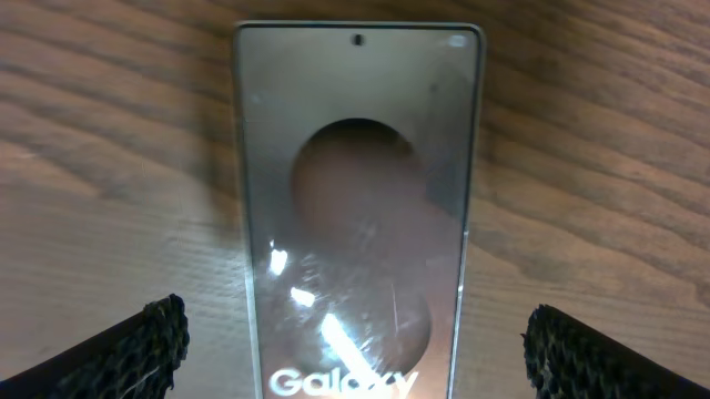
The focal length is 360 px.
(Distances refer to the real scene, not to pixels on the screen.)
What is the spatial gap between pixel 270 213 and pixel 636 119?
134mm

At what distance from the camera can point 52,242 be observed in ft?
0.412

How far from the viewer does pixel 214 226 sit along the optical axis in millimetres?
128

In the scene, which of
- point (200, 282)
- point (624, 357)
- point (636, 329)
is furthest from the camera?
point (636, 329)

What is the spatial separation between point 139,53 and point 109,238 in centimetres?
6.5

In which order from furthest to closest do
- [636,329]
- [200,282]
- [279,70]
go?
[636,329] > [200,282] > [279,70]

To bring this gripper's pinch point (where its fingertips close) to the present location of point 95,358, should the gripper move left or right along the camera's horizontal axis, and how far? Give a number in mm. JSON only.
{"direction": "left", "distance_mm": 48}

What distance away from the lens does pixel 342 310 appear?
13.1 centimetres

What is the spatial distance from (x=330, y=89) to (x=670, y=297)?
0.164 metres

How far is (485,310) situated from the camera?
0.145 m

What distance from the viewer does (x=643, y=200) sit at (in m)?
0.137

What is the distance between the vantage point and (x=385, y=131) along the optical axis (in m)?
0.115

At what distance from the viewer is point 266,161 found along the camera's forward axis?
0.115 meters

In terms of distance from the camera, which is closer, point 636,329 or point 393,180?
point 393,180

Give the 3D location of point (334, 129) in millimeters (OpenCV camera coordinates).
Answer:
(-7, -22, 114)

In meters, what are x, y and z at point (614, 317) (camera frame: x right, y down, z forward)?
(0.108, 0.050, 0.151)

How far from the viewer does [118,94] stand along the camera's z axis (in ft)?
0.375

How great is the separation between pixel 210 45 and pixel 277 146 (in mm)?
38

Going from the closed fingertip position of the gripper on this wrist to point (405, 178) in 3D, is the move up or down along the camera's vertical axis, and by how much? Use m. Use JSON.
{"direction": "up", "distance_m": 0.041}

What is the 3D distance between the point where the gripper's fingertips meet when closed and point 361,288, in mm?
34

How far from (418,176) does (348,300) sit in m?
0.051

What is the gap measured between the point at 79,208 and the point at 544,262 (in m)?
0.172

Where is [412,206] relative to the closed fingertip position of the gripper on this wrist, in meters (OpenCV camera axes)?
(0.019, -0.031, 0.026)

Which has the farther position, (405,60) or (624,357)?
(405,60)

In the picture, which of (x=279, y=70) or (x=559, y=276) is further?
(x=559, y=276)

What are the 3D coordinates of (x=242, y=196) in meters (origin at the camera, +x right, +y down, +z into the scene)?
(-0.040, -0.001, 0.126)

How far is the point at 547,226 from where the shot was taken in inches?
5.40
